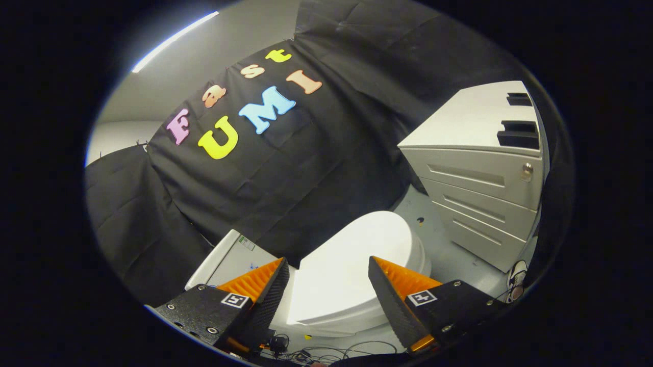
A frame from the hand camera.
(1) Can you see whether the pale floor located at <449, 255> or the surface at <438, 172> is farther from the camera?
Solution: Farther: the pale floor located at <449, 255>
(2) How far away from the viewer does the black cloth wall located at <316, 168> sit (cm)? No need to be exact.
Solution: The black cloth wall located at <316, 168> sits about 114 cm away.
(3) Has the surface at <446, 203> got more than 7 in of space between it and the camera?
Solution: Yes
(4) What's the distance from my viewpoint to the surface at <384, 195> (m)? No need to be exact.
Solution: It's roughly 1.28 m from the lens.
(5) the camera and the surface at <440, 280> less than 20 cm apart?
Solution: No
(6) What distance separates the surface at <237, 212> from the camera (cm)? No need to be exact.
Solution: I'd estimate 103 cm.
